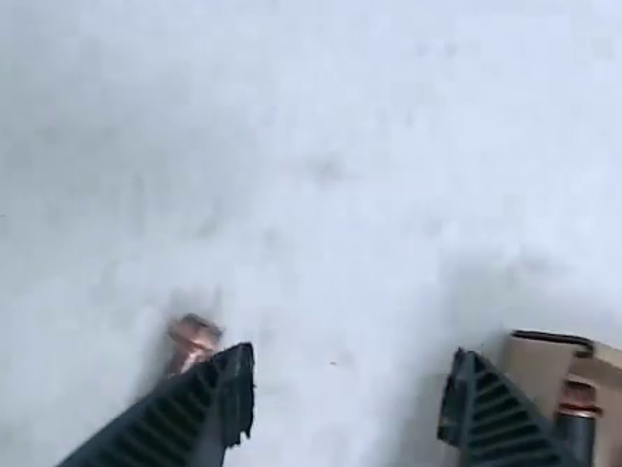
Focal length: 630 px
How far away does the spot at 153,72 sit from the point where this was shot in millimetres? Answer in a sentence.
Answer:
The spot at 153,72 is at a depth of 220 millimeters.
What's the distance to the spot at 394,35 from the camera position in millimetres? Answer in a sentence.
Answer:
Measured from the camera, the spot at 394,35 is 232 millimeters away.
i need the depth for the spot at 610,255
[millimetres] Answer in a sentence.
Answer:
Seen from the camera, the spot at 610,255 lies at a depth of 236 millimeters.
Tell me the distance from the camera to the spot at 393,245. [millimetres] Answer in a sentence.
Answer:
The distance from the camera to the spot at 393,245 is 226 millimeters.
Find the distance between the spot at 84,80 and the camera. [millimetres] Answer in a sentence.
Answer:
The range from the camera to the spot at 84,80 is 217 millimeters.
